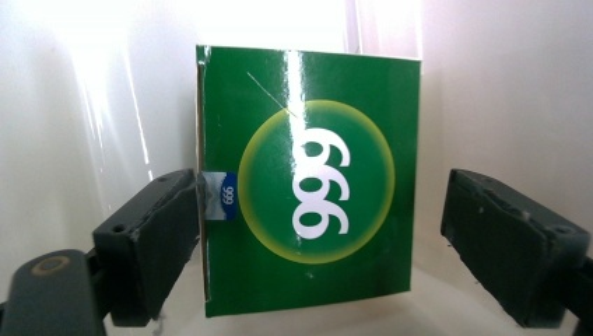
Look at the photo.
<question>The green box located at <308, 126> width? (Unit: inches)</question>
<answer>2.5</answer>
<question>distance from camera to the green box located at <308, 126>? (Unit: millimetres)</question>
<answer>87</answer>
